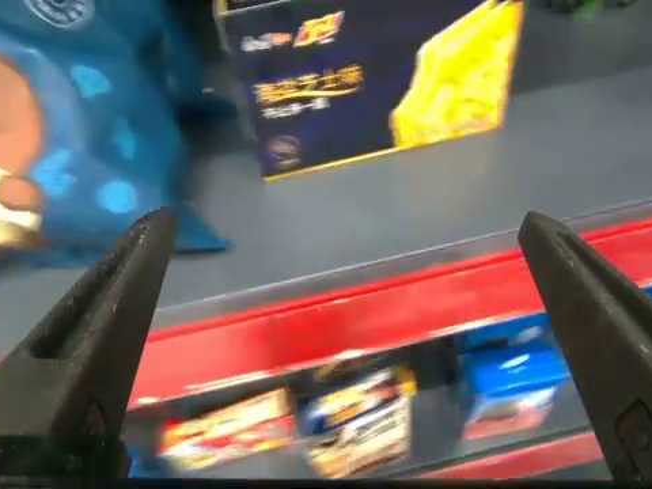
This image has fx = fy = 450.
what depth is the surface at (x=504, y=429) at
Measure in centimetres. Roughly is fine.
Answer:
Its depth is about 58 cm.
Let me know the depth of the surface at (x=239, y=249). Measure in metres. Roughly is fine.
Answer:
Around 0.26 m.
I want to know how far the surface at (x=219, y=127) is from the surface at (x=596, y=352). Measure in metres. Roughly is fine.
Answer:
It's about 0.31 m.
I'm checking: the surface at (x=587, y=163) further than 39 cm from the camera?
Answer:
no
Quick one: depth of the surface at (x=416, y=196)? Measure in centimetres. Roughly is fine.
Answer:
It's roughly 27 cm from the lens.
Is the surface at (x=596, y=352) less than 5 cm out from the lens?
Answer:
no
